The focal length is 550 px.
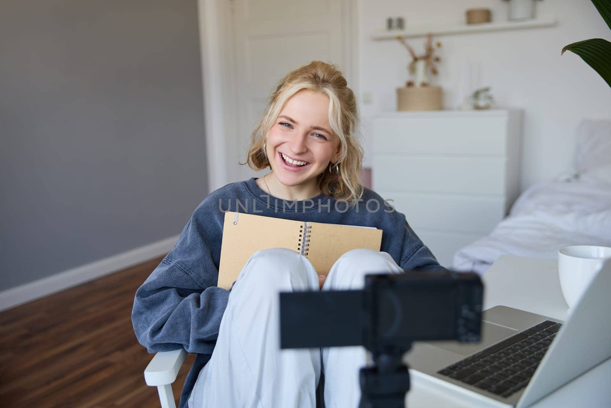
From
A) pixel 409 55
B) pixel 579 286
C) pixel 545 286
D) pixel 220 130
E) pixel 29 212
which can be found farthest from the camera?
pixel 220 130

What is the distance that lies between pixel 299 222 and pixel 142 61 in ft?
9.24

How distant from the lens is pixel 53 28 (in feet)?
9.86

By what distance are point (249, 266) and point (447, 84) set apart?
2936 mm

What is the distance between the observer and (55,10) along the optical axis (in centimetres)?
302

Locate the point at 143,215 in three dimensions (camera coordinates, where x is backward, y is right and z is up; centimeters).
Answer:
(-369, -109, -7)

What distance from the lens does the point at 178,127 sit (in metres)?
3.95

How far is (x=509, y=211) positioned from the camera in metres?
3.14

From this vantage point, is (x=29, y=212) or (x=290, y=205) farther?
(x=29, y=212)

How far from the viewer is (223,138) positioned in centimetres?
431

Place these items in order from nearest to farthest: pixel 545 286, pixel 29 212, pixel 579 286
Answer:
pixel 579 286 < pixel 545 286 < pixel 29 212

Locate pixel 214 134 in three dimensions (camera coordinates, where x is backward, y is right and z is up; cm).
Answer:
(-430, -71, 55)

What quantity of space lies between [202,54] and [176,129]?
0.66 m

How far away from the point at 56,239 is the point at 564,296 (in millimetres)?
2852

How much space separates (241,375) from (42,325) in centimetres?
217

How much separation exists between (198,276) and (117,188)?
251 cm

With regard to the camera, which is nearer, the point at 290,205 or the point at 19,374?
the point at 290,205

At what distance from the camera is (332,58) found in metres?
3.95

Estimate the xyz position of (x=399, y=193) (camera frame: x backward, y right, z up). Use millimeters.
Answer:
(-3270, 557, 64)

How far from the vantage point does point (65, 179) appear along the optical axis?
123 inches

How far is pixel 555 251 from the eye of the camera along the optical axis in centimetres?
185

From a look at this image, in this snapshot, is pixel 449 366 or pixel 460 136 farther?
pixel 460 136

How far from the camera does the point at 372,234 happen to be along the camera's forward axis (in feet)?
3.88
